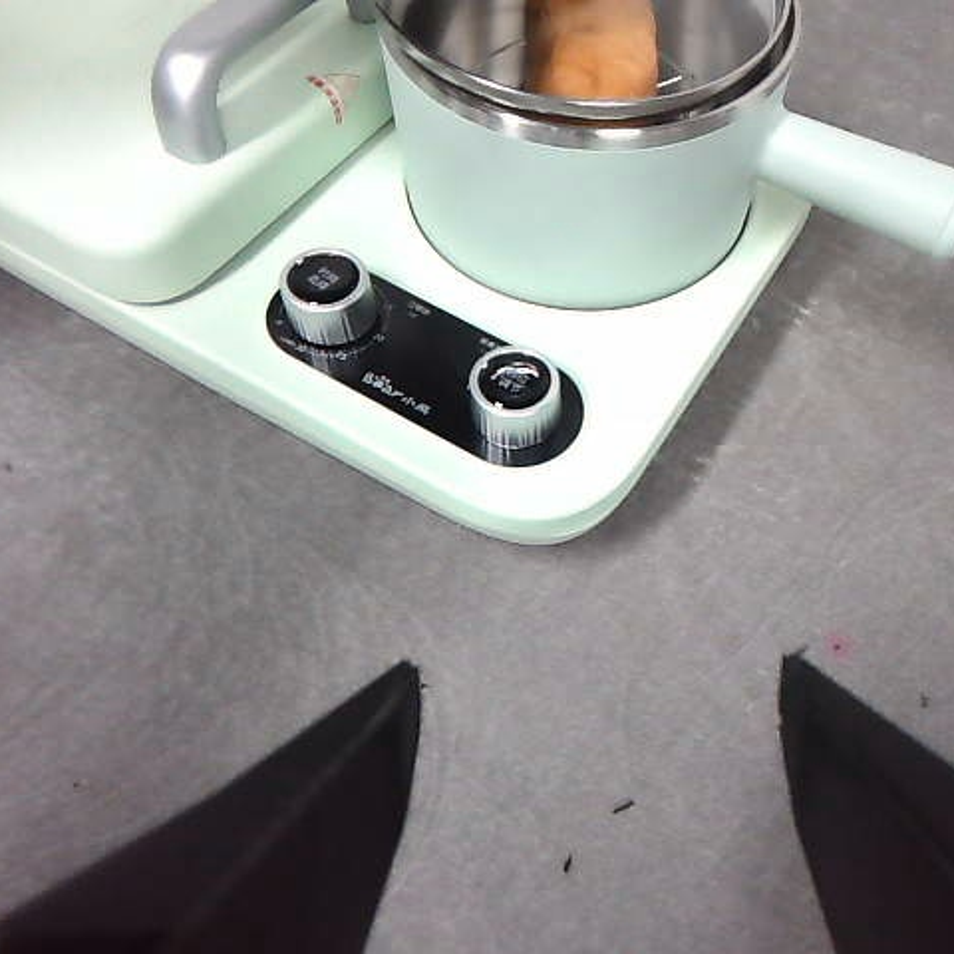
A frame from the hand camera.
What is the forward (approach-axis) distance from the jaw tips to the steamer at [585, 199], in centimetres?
about 23 centimetres
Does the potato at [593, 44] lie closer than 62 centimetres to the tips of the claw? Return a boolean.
true
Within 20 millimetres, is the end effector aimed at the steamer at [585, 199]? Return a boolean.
false
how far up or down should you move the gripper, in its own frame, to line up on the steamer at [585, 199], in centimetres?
5 centimetres up
